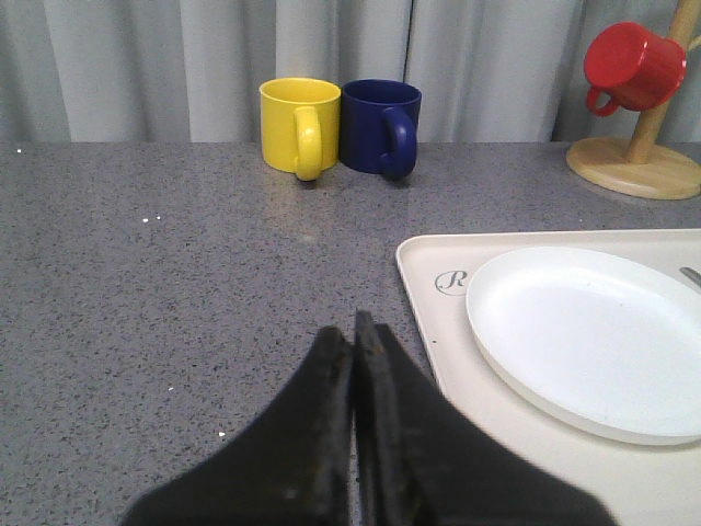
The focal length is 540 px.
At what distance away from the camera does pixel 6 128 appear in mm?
647

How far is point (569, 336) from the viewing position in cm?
38.1

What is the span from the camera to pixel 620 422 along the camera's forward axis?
1.048 feet

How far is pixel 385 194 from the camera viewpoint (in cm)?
55.8

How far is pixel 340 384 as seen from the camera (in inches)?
3.71

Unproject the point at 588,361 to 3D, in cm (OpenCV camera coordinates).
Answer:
(15.9, 8.2, 36.2)

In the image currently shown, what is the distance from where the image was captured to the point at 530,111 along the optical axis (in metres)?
0.677

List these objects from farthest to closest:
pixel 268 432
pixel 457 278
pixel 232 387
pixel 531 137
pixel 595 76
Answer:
pixel 531 137
pixel 595 76
pixel 457 278
pixel 232 387
pixel 268 432

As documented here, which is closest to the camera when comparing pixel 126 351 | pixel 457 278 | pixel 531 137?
pixel 126 351

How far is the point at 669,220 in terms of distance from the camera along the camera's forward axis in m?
0.535

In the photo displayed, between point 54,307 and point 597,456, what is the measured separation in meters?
0.367

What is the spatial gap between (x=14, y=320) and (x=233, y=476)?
0.382 metres

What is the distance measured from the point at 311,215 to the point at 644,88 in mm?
344

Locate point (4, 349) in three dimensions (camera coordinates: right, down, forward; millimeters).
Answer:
(-225, 72, 351)

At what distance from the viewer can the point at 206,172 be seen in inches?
22.87

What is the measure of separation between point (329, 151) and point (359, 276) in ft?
0.676

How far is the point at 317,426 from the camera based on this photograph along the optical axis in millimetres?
76

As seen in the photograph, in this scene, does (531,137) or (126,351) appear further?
(531,137)

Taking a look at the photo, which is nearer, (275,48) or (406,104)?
(406,104)

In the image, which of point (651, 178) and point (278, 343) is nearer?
point (278, 343)

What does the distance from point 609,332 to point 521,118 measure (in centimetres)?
36.9

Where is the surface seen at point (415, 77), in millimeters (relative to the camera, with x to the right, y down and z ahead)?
(76, -190, 634)

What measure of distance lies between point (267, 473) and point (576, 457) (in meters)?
0.289
